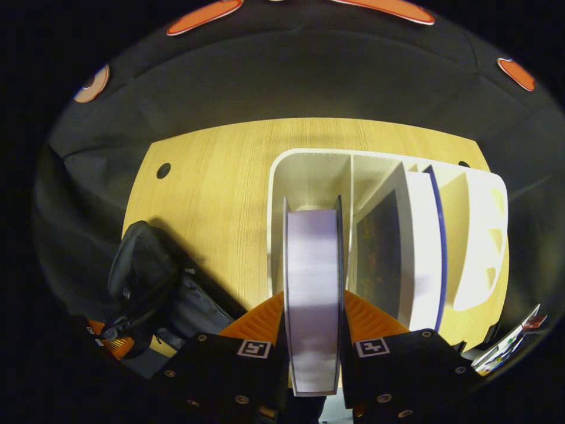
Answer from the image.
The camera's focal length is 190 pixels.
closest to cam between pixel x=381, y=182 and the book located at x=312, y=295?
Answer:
The book located at x=312, y=295 is closer.
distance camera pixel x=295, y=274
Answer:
Around 11.9 cm.
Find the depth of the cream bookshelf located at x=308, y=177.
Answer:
24.3 cm.
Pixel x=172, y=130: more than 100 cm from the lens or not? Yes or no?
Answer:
No
